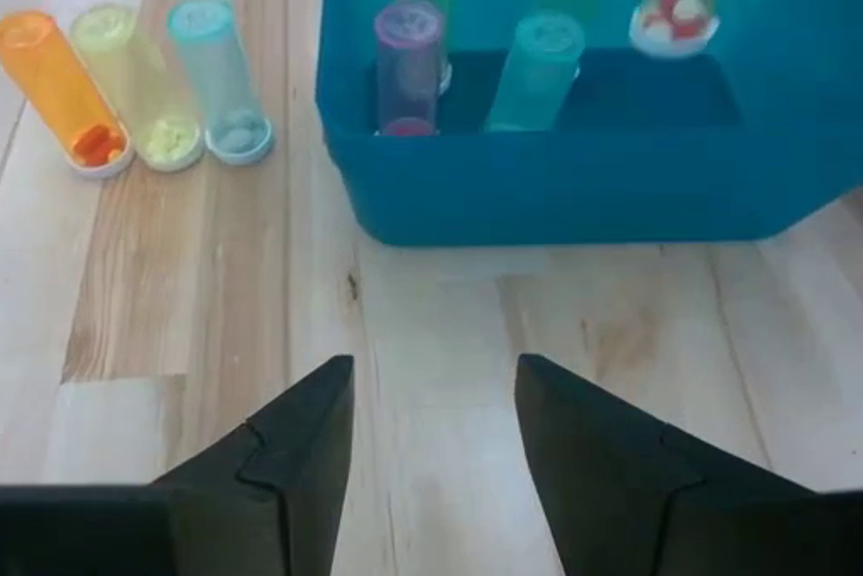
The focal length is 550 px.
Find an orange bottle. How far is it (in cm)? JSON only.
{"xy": [27, 41], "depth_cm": 18.1}
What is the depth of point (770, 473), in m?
0.063
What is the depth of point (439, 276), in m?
0.205
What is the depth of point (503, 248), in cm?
21.1
